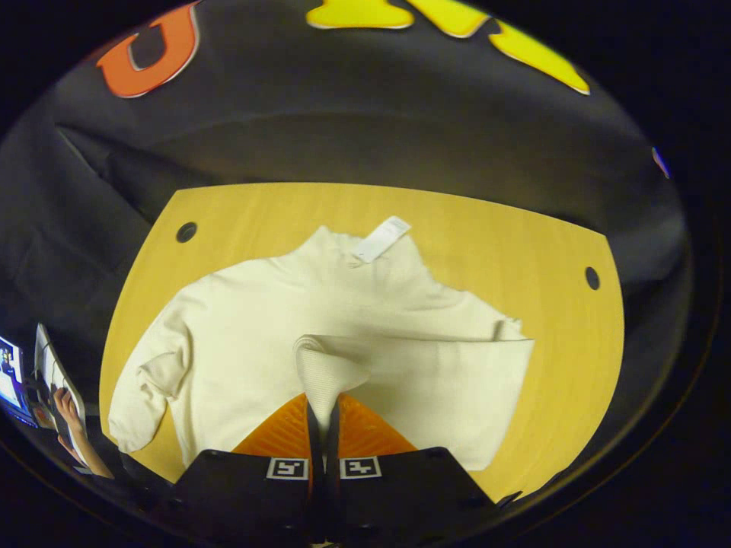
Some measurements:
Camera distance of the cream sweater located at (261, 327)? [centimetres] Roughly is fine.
32 centimetres.
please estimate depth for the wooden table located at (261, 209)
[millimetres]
It's about 441 millimetres away.
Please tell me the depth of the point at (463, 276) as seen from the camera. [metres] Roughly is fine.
Estimated at 0.38 metres.
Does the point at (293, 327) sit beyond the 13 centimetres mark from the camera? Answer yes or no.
Yes
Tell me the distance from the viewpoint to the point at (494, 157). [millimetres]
I'd estimate 329 millimetres.
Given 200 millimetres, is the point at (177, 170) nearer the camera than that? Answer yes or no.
No
